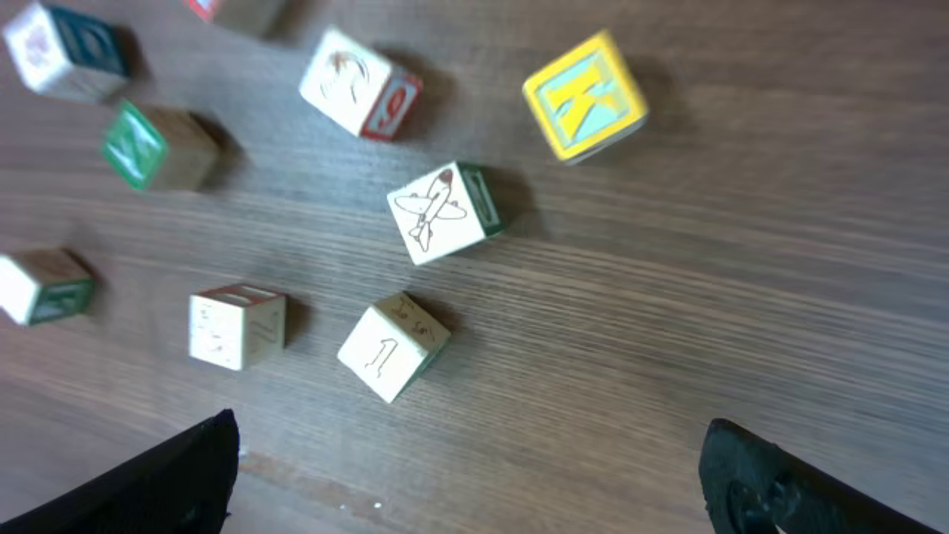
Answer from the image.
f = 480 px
Let me know whether the pinched cube at (396,340) exceeds 7 centimetres in width. Return a boolean. false
What distance is the pinched cube at (396,340) from the camera at? Give it in centimetres. A rough figure will do. Spell it out. nineteen centimetres
how wide the numbered cube at (358,88) is? Give it in centimetres. A rough figure will do. Spell it out. four centimetres
Exceeds 9 centimetres in width: the plane cube at (442,206)? Return a boolean. false
the depth at the numbered cube at (358,88)? Give it in centimetres. A rough figure will do. Spell it out. eighteen centimetres
Tell me the distance from the viewpoint to the plane cube at (442,206). Give it in centimetres. A rough figure will do. Spell it out. eighteen centimetres
